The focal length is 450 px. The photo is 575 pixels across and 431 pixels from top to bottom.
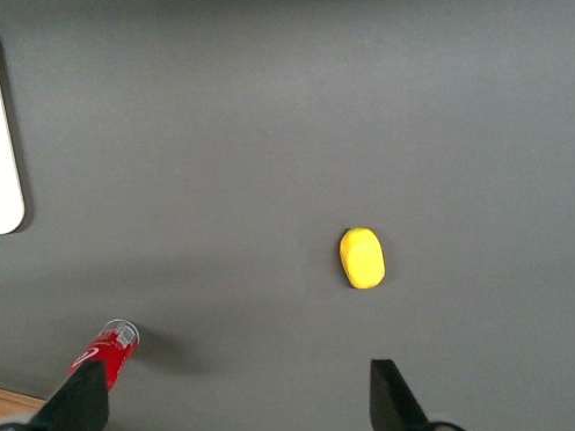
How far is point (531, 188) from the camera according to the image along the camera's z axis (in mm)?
604

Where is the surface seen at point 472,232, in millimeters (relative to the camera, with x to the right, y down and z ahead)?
(246, 22, 610)

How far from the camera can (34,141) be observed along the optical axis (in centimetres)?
55.0

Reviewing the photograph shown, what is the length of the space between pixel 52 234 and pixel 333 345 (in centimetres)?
41.1

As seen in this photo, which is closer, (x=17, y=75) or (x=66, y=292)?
(x=17, y=75)

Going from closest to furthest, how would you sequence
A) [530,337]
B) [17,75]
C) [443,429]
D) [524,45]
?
1. [443,429]
2. [17,75]
3. [524,45]
4. [530,337]

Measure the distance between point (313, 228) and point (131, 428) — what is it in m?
0.396

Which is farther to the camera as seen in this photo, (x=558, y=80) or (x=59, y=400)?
(x=558, y=80)

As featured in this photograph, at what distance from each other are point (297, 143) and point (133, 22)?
249 millimetres

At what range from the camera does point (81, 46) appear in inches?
20.94

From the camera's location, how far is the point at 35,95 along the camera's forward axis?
53.9cm

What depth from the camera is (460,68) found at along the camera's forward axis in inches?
22.35

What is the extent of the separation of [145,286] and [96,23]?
0.341 meters

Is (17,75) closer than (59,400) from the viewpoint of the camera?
No

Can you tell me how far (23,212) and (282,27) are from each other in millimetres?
409

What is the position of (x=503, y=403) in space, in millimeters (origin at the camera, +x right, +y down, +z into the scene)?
(314, 275, 666)

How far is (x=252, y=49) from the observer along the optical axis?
546mm

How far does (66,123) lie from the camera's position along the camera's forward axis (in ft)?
1.799

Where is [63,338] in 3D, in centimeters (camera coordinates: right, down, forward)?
(-31.4, 17.3, 60.4)

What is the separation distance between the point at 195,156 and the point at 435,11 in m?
0.346

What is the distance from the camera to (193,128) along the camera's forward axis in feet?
1.836

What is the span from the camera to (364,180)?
23.11 inches

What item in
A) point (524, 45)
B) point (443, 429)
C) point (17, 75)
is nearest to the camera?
point (443, 429)
